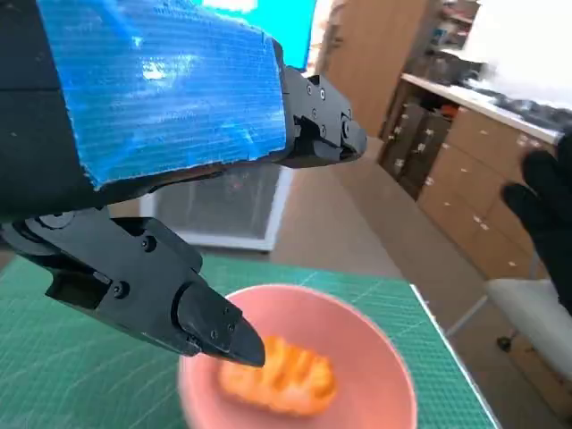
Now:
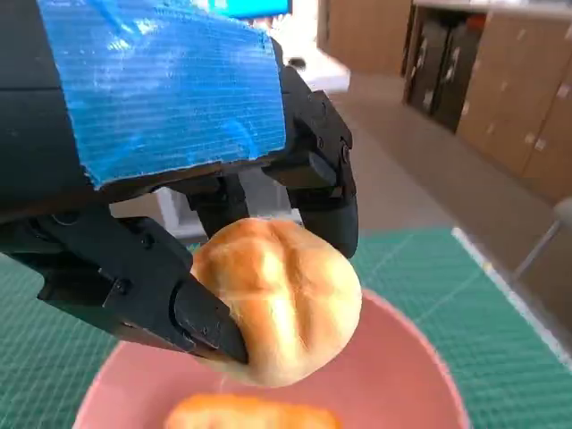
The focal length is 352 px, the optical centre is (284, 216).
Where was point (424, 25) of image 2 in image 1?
[407, 98]
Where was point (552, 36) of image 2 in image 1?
[506, 140]
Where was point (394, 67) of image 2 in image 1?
[375, 126]
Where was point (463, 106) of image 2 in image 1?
[426, 179]
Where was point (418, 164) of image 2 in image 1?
[380, 221]
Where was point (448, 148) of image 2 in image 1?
[408, 212]
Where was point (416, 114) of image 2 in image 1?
[386, 175]
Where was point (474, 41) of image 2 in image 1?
[445, 126]
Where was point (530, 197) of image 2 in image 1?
[469, 270]
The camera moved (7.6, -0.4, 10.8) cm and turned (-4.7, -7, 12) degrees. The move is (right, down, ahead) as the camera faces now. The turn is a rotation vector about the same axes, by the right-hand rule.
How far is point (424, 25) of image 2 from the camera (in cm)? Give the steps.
Same point in image 1: (407, 98)
Lens distortion: small
With the camera's turn undone = (407, 98) rotated by (4.7, 7, -12) degrees = (429, 28)
Parallax in x = 429 - 424 = 5 px, too small to triangulate
Depth ≈ 275.8 cm
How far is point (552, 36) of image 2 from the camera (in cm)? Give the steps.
Same point in image 1: (506, 140)
Lens distortion: small
With the camera's turn undone = (506, 140) rotated by (4.7, 7, -12) degrees = (552, 46)
Parallax in y = 46 - 36 = 10 px
Pixels from centre = 46 - 216 = -170 px
Depth = (focal length · move down - pixels from centre · move ahead) / parallax = (352 · (-0.4) - (-170) · 10.8) / 10 = (-140.8 - (-1836)) / 10 = 1695.2 / 10 = 169.5 cm
